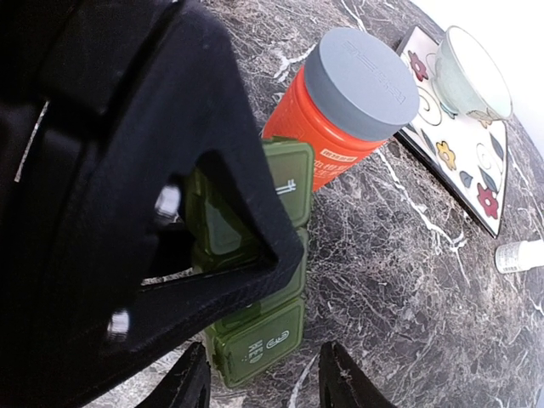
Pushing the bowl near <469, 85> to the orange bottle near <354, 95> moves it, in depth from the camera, closer
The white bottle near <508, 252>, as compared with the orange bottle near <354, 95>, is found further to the right in the image.
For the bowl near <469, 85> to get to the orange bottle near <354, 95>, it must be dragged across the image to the left.
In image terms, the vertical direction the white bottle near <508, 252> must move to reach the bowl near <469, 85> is up.
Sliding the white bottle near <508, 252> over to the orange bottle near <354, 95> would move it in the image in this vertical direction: up.
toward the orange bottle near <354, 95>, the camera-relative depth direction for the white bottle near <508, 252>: closer
